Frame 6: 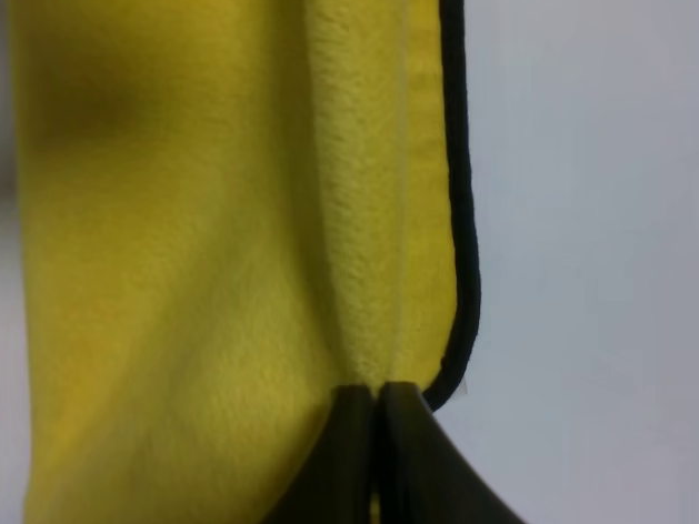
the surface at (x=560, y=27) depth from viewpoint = 0.26 metres
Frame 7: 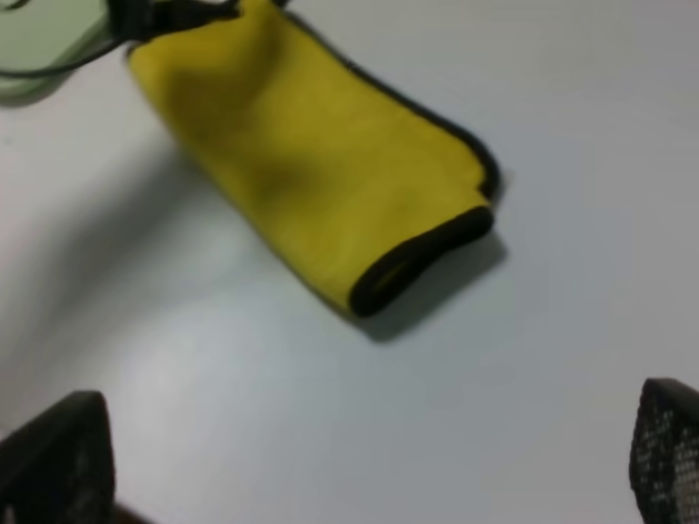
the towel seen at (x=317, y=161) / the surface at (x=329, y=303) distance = 0.10 metres
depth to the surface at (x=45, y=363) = 0.41 metres
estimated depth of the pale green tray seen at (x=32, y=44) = 0.57 metres
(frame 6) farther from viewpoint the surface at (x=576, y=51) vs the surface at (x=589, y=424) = The surface at (x=589, y=424)
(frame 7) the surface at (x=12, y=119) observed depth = 0.53 metres
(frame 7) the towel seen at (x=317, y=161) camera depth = 0.46 metres
